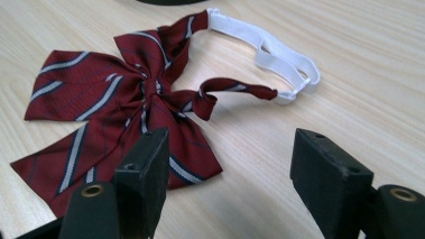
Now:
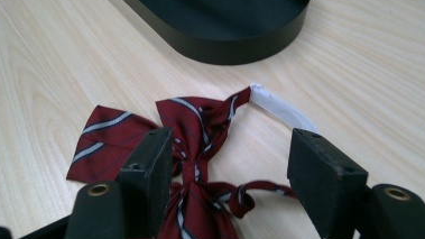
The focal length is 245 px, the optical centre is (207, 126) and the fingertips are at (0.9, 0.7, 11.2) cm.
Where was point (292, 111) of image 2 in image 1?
[252, 29]
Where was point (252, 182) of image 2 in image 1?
[213, 79]
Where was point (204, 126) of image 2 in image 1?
[164, 50]
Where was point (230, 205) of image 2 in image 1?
[194, 110]
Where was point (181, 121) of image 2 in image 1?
[140, 50]
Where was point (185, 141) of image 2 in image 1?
[145, 65]
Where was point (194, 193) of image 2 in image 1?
[157, 103]
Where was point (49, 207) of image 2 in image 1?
[8, 148]
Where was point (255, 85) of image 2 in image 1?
[212, 10]
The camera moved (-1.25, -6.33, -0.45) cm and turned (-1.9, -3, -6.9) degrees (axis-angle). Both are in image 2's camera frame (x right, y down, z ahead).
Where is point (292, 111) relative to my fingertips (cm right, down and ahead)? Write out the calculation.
Match in image 1: (252, 29)
Lens distortion: small
Corrected for the turn = (252, 29) rotated by (1.9, 3, 6.9) degrees = (278, 25)
Parallax in y = 25 − 111 = -86 px
Pixels from centre = 25 − 126 = -101 px
Depth = (focal length × move down − pixels from centre × move ahead) ÷ parallax = (245 × (-6.33) − (-101) × (-0.45)) ÷ (-86) = (-1550.85 − 45.45) ÷ (-86) = -1596.3 ÷ (-86) = 18.6 cm
Right of the camera = (x − centre x) × depth ÷ focal length = (292 − 207) × 18.6 ÷ 245 = 6.5 cm
Down from the camera = (y − centre y) × depth ÷ focal length = (111 − 126) × 18.6 ÷ 245 = -1.1 cm
From the fingertips = (right, down, depth) − fingertips = (6.5, -1.1, 18.6) − (0.9, 0.7, 11.2) = (5.6, -1.8, 7.4) cm
If I closed now, would that point be between the fingertips? no
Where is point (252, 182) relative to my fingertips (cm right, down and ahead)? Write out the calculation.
Match in image 1: (213, 79)
Lens distortion: small
Corrected for the turn = (213, 79) rotated by (1.9, 3, 6.9) degrees = (232, 72)
Parallax in y = 72 − 182 = -110 px
Pixels from centre = 72 − 126 = -54 px
Depth = (focal length × move down − pixels from centre × move ahead) ÷ parallax = (245 × (-6.33) − (-54) × (-0.45)) ÷ (-110) = (-1550.85 − 24.3) ÷ (-110) = -1575.15 ÷ (-110) = 14.3 cm
Right of the camera = (x − centre x) × depth ÷ focal length = (252 − 207) × 14.3 ÷ 245 = 2.6 cm
Down from the camera = (y − centre y) × depth ÷ focal length = (182 − 126) × 14.3 ÷ 245 = 3.3 cm
From the fingertips = (right, down, depth) − fingertips = (2.6, 3.3, 14.3) − (0.9, 0.7, 11.2) = (1.7, 2.6, 3.1) cm
If I closed now, would that point be between the fingertips? no
